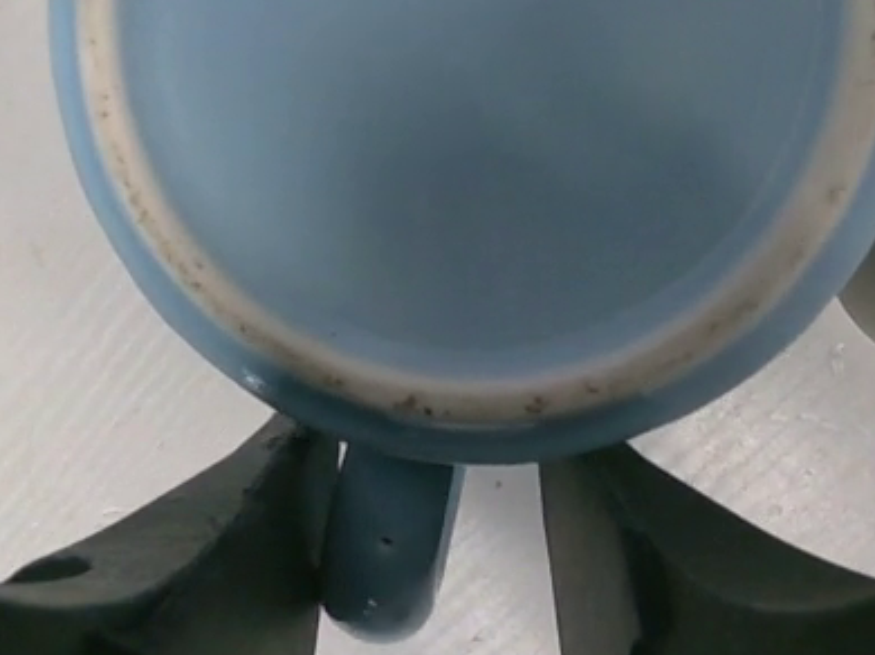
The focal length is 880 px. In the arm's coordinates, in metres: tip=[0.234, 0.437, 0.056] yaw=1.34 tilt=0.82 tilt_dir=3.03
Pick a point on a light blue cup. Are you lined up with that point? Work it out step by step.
Light blue cup: pixel (496, 86)
Where the gripper would land, going straight down: (439, 408)
Gap right in the image ≈ 0.012 m
Gap up in the image ≈ 0.046 m
Image right, in the arm's axes = (cos(yaw), sin(yaw)) = (cos(1.34), sin(1.34)) = (0.229, 0.973)
Image up, in the arm's axes = (-sin(yaw), cos(yaw)) = (-0.973, 0.229)
Move = gap right · image right + gap up · image up = 0.012 · (0.229, 0.973) + 0.046 · (-0.973, 0.229) = (-0.042, 0.022) m
New position = tip + move = (0.234, 0.437) + (-0.042, 0.022) = (0.192, 0.459) m
Length of the move = √((-0.042)² + 0.022²) = 0.047 m
Lined up (within 0.02 m)? 0.047 ≥ 0.02, so no
